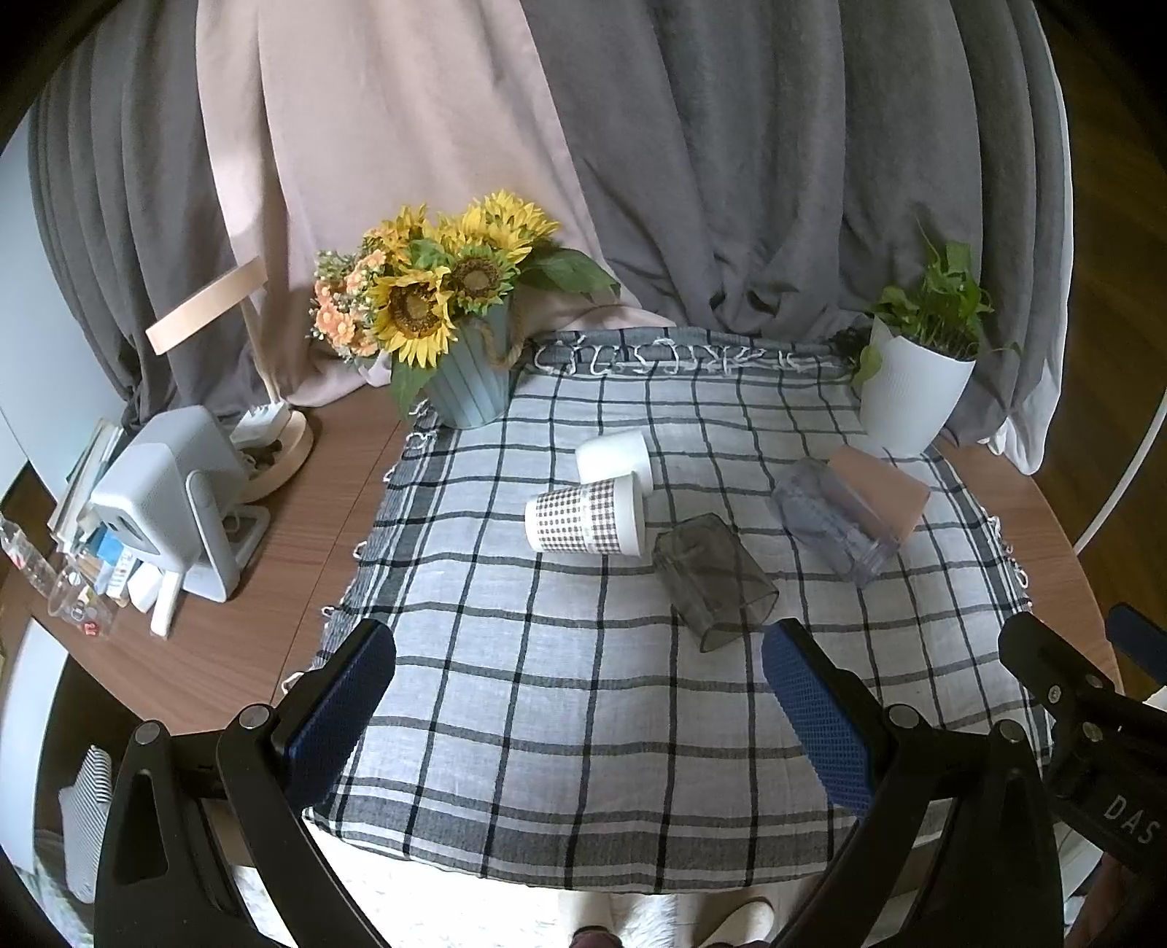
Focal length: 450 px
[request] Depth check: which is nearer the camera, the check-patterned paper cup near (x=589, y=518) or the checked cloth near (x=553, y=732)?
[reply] the checked cloth
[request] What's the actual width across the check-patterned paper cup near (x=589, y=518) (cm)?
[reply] about 5.4 cm
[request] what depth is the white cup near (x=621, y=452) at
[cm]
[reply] about 39.8 cm
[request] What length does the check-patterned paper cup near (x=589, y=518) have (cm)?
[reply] about 9.7 cm
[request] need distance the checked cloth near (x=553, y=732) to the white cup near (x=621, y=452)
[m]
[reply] about 0.241 m
